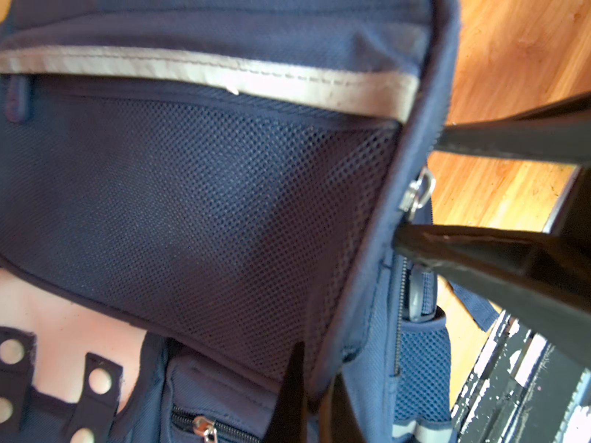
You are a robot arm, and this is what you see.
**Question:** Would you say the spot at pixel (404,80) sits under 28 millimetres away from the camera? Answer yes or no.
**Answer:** No

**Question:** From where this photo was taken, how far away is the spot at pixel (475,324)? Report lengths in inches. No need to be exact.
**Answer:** 10 inches

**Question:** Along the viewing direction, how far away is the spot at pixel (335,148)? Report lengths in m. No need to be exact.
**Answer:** 0.07 metres

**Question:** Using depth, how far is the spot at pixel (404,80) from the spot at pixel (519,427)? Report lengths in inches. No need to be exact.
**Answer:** 15 inches

